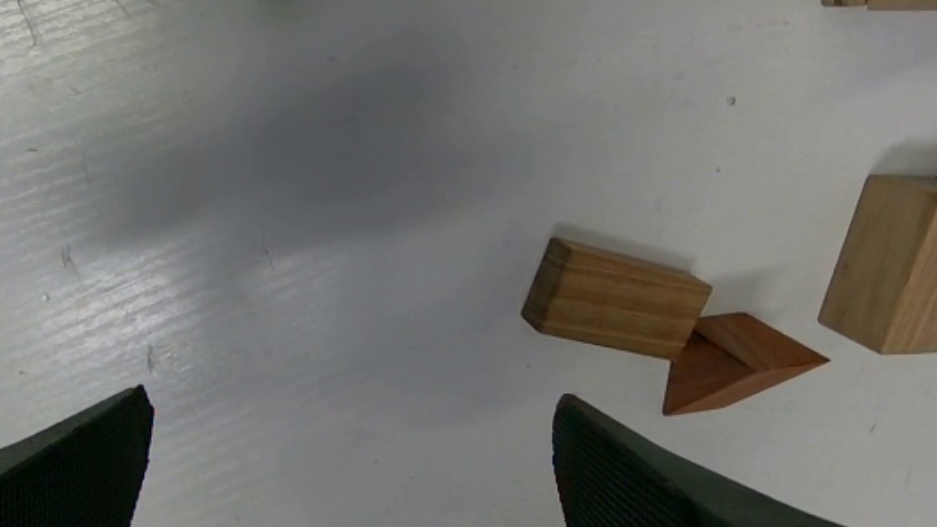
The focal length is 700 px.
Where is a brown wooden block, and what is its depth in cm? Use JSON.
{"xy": [886, 301], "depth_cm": 24.7}
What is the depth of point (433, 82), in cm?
20.3
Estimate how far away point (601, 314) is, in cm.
23.2
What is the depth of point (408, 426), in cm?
25.0
